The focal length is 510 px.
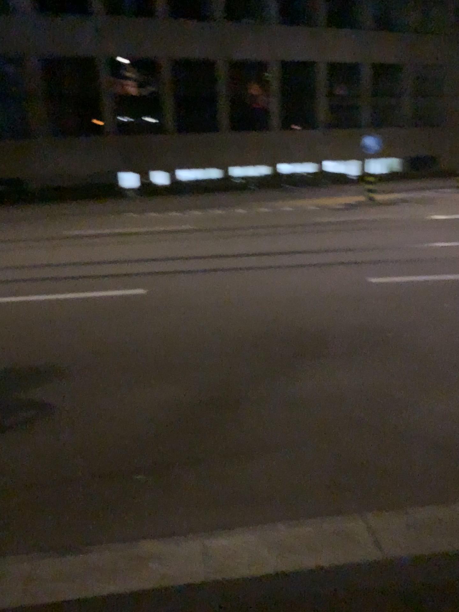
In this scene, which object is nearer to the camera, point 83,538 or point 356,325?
point 83,538

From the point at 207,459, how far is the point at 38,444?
1110 mm

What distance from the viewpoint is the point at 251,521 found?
2432 mm

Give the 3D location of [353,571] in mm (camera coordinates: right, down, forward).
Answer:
(486, 1055, 1991)

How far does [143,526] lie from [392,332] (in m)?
2.92

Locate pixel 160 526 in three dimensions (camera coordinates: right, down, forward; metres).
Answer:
(-0.32, 1.07, 2.43)

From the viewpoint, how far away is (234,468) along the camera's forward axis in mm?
2861

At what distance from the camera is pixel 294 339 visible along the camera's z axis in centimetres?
456

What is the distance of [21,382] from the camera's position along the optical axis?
13.6 feet

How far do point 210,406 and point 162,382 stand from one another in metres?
0.56

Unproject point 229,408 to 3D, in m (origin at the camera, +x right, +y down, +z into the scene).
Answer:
(0.01, 0.75, 3.52)

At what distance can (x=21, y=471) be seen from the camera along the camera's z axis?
9.75ft

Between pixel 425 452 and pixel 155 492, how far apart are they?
1.53 meters

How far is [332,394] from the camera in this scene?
361cm

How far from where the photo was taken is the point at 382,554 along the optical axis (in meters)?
2.07

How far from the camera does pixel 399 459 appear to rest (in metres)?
2.86

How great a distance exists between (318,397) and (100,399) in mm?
1572

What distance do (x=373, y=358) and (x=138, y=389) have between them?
6.13 feet

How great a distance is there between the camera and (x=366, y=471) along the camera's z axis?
277 cm
